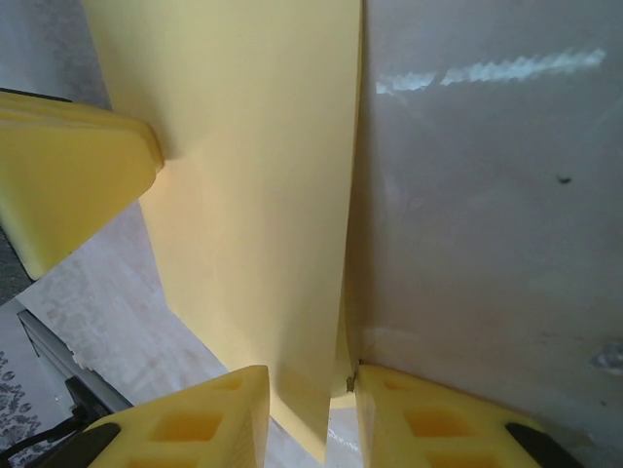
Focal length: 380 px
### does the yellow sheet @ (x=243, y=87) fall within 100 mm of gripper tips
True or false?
true

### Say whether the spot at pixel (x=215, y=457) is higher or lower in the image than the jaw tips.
lower

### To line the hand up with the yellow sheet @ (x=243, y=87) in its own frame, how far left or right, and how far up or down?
15 mm to the left; 66 mm up

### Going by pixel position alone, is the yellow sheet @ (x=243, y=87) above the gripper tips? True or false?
true

